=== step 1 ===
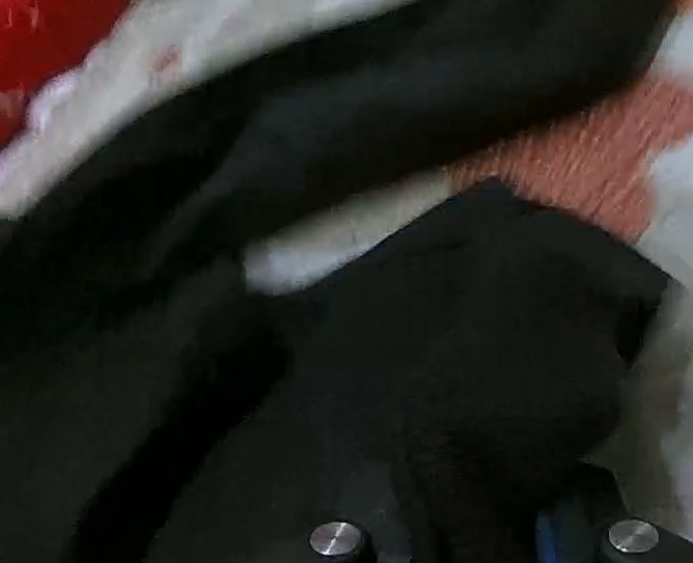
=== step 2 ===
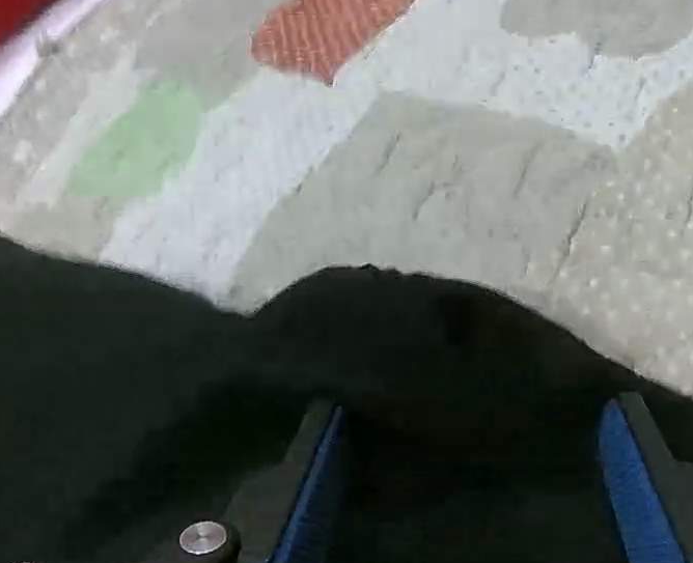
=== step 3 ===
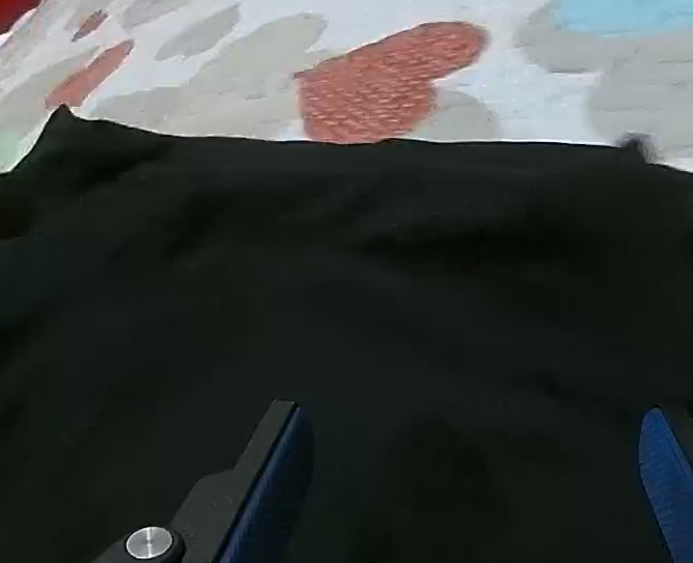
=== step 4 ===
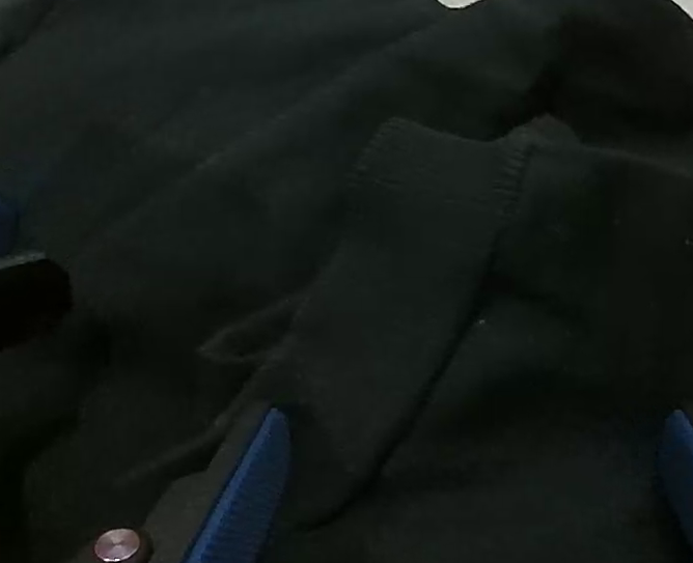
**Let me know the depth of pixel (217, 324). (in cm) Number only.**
13.7

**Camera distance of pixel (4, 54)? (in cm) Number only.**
21.6

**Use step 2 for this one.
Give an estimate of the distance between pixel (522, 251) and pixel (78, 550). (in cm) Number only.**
12.8

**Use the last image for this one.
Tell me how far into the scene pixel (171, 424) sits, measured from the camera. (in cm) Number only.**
13.3

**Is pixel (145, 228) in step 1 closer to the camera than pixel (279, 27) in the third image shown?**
Yes

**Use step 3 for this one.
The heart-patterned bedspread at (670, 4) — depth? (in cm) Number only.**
22.5

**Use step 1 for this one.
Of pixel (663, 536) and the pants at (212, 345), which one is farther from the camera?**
pants at (212, 345)

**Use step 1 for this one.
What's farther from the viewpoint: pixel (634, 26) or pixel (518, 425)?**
pixel (634, 26)

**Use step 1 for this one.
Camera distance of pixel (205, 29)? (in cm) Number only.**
51.1

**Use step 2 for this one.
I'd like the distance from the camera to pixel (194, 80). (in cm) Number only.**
29.3

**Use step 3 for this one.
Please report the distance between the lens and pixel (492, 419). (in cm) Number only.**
14.5

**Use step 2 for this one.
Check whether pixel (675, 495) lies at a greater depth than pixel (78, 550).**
No

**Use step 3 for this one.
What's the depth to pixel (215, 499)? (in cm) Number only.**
9.1

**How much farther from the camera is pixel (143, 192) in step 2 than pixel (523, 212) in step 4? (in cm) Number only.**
13.9

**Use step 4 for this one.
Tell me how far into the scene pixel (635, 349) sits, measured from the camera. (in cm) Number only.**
11.0

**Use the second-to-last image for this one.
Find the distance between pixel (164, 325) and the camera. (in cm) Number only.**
21.8

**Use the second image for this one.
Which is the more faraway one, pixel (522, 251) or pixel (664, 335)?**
pixel (522, 251)

